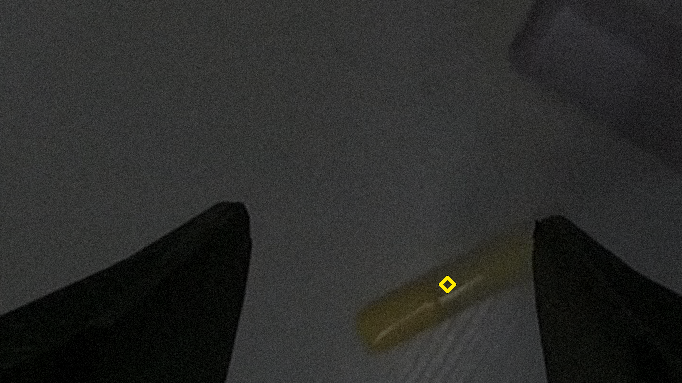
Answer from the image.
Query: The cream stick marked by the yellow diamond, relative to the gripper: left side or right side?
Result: right
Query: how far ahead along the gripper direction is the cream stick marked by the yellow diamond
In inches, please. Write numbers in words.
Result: four inches
